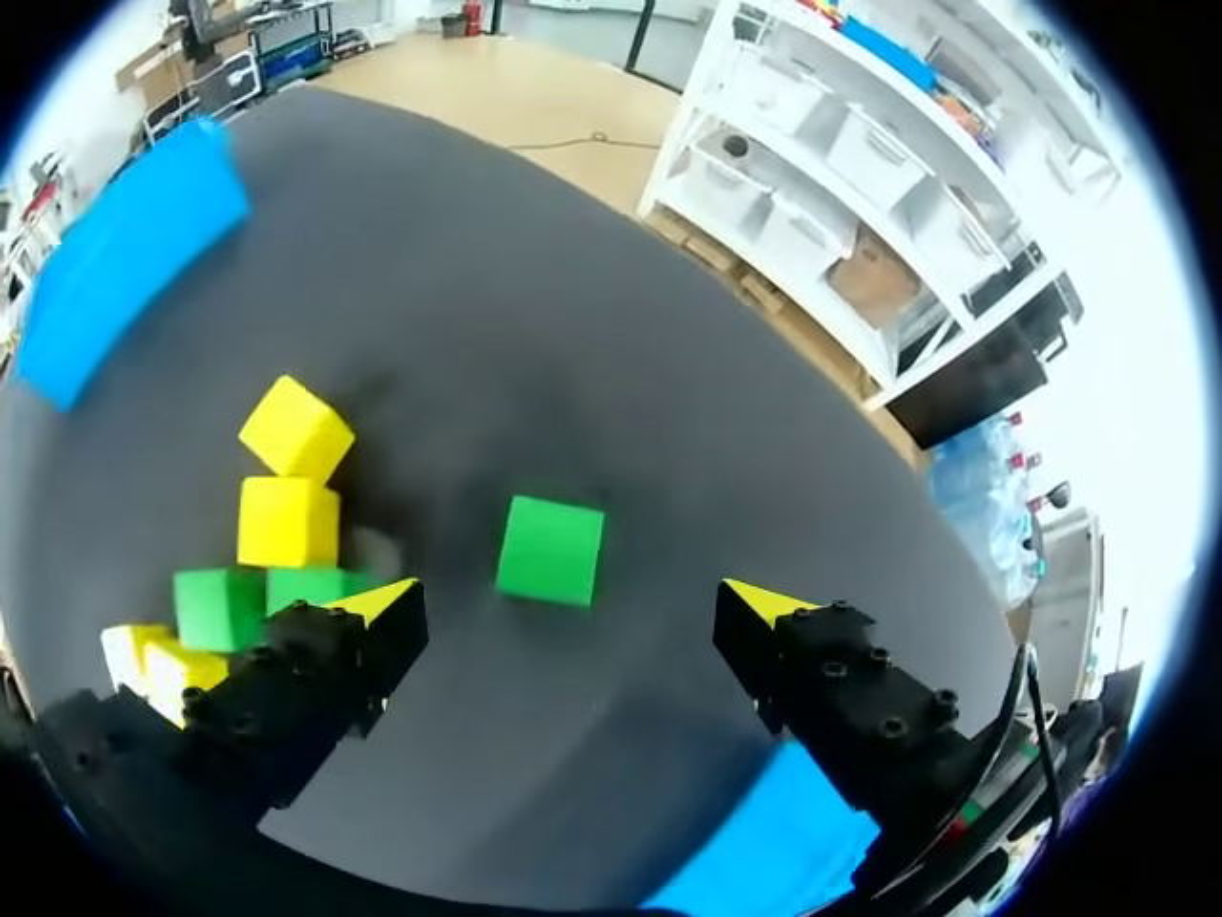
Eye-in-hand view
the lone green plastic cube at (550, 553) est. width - 28 millimeters
